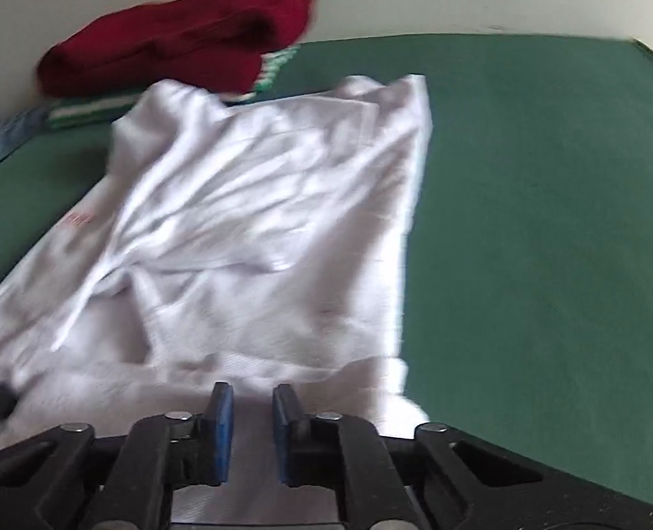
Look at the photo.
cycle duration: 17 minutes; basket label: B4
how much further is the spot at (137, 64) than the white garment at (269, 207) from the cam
Close to 0.140 metres.
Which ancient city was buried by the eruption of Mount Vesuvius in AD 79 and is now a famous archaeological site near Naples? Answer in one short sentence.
The city was Pompeii.
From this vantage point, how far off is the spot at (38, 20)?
0.587 metres.
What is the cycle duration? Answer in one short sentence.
The cycle duration is 17 minutes.
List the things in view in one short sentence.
There is a crumpled white garment, a folded dark red cloth on top of other fabric, a green surface, a pale wall and a black two-fingered gripper.
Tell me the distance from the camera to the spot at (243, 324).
Looks like 0.186 metres.
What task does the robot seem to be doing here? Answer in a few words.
Handling or folding laundry
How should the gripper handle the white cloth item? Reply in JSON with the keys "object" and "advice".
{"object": "white cloth item", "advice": "Pinch it gently by an edge, lift slowly and smooth out the wrinkles before folding."}
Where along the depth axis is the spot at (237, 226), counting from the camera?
The camera is 0.236 metres from the spot at (237, 226).
